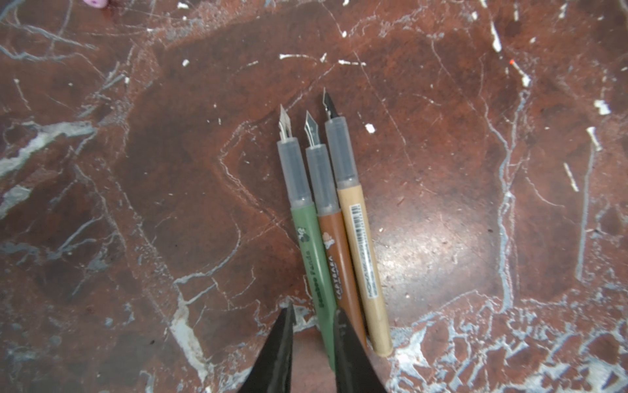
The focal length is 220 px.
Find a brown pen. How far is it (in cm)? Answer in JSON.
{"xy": [325, 198], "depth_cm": 10.5}
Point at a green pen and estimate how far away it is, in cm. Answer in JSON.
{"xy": [299, 194], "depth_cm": 10.4}
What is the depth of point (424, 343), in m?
0.12
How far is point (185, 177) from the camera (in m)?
0.11
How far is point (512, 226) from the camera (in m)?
0.11
